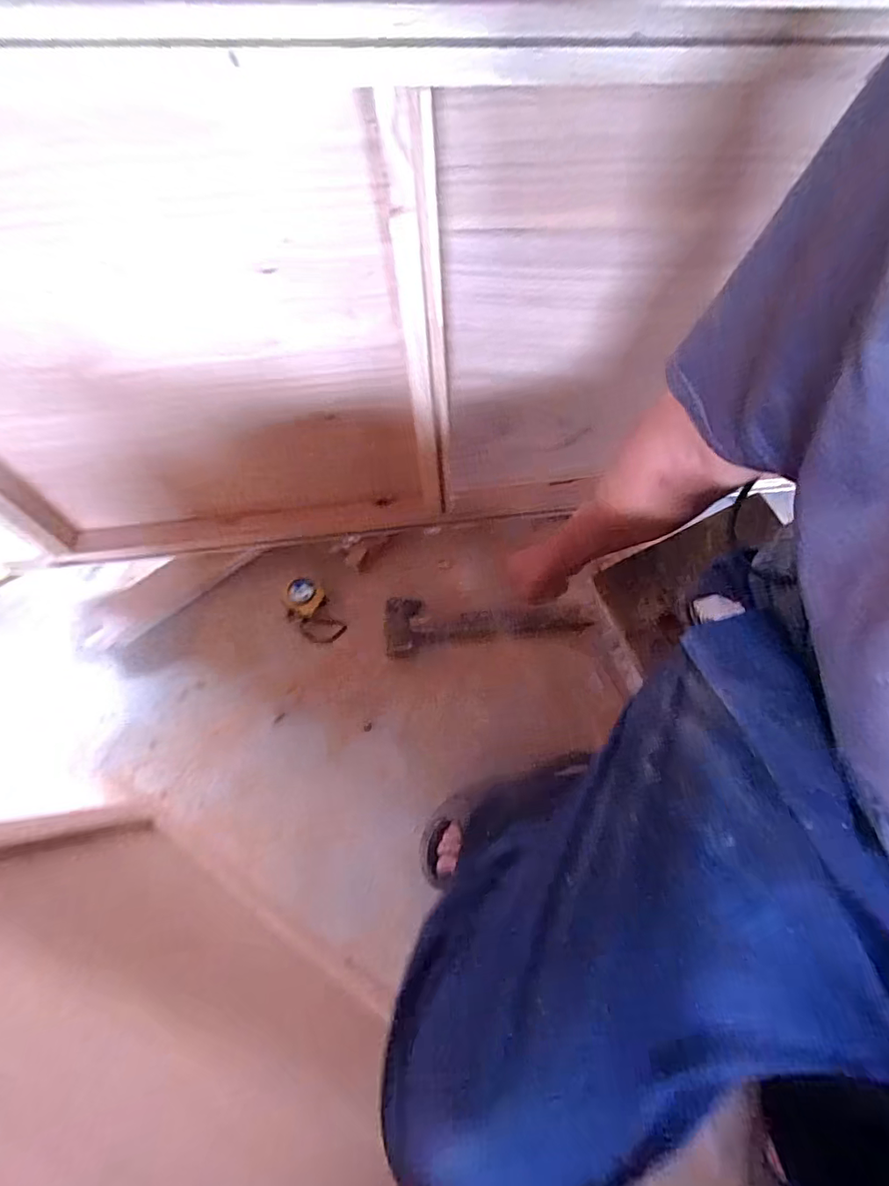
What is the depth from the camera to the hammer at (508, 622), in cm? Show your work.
Opposite edges: (382, 624), (593, 624)
Actual span across the view ≈ 31.6 cm
Apparent span = 593 − 382 = 211 px
Focal length ≈ 530 px
Depth = focal length × actual span / apparent span = 530 × 31.6 / 211 = 79.4 cm
